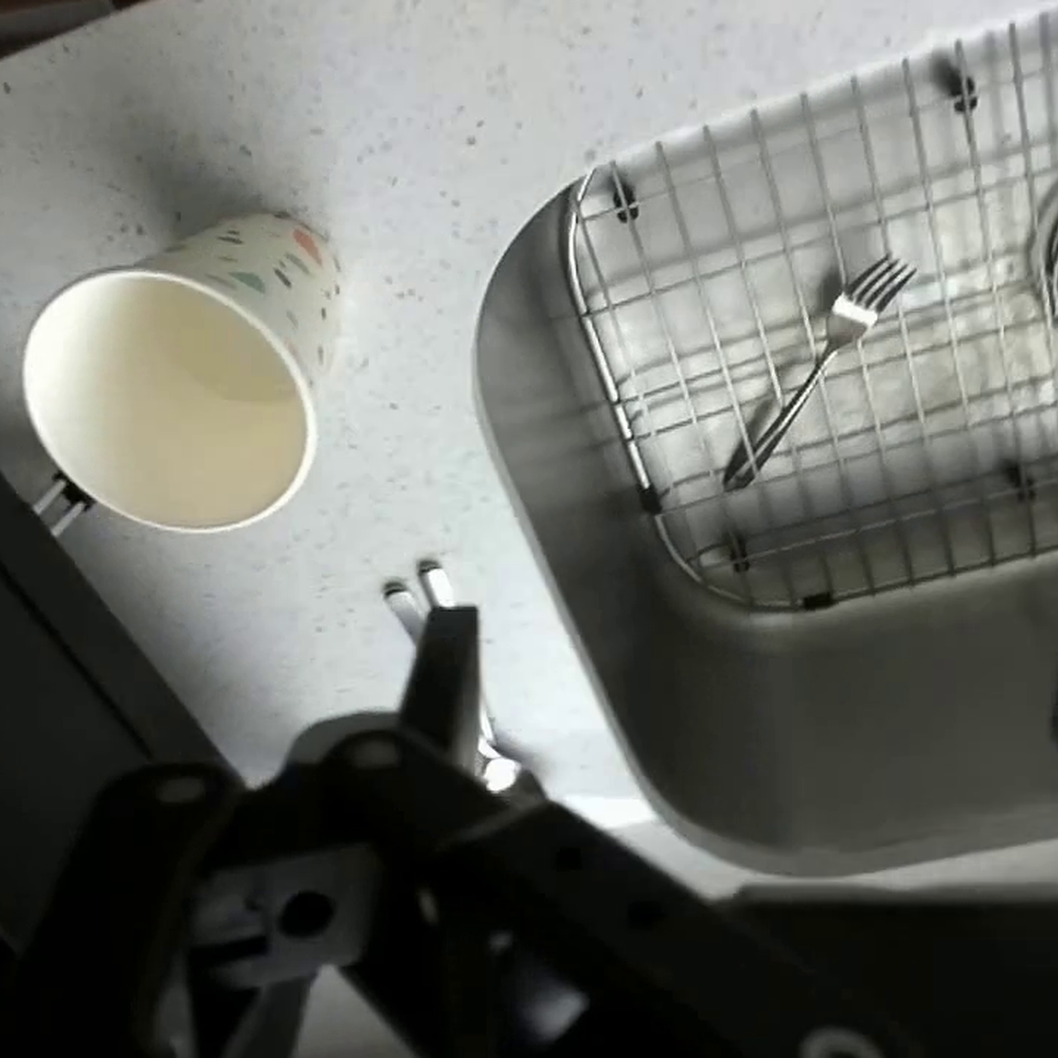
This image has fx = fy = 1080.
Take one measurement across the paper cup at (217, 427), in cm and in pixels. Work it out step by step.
True span ≈ 8.6 cm
Endpoints: (151, 257), (254, 521)
Apparent span = √((254 - 151)² + (521 - 257)²) = 283 px
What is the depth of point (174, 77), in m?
0.381
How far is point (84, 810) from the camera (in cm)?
38.8
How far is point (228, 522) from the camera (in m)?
0.345
